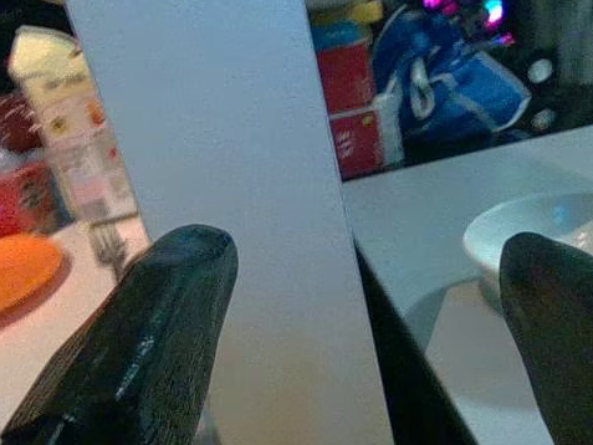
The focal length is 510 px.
closer one? pixel (470, 95) / pixel (138, 356)
Answer: pixel (138, 356)
Report the depth value at pixel (139, 284).
Answer: 7.5 cm
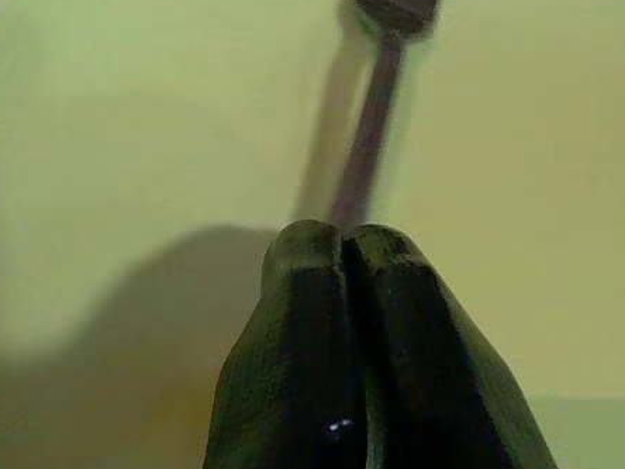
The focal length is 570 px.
Report the depth value at pixel (289, 92).
Answer: 12.8 cm
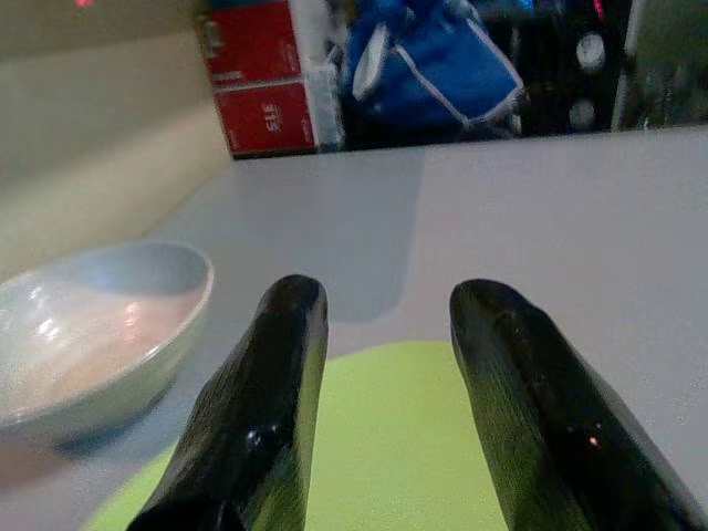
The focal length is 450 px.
Report the depth value at pixel (444, 75).
Answer: 65.3 cm
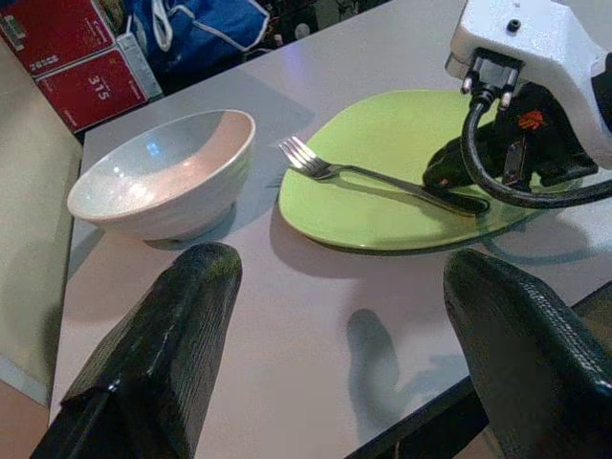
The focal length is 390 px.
Report the depth value at pixel (474, 333).
Answer: 8.4 cm
